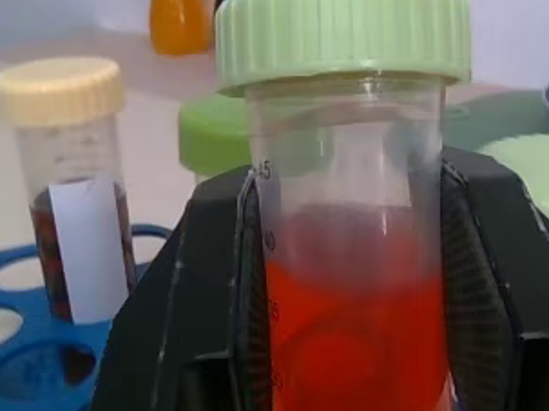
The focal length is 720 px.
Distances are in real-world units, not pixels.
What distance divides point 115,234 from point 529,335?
6.40 inches

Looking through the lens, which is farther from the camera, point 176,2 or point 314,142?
point 176,2

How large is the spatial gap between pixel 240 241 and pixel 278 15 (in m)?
0.03

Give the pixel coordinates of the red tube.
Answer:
[345, 279]

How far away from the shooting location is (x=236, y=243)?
0.08 m

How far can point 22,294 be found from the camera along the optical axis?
9.27 inches

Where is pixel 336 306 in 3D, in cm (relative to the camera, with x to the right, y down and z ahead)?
(0.8, 1.2, 8.9)

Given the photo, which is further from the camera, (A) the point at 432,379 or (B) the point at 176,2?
(B) the point at 176,2

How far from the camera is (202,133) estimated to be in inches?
6.01

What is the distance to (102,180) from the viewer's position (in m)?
0.20

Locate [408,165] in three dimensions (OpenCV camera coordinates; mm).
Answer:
(16, -5, 87)

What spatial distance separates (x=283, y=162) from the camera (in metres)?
0.09

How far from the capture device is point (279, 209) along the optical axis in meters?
0.09

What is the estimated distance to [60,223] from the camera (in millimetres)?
204

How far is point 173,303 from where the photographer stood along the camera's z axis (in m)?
0.07

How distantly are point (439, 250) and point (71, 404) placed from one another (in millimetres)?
122

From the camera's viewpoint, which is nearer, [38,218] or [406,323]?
[406,323]

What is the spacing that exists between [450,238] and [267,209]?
0.077 feet
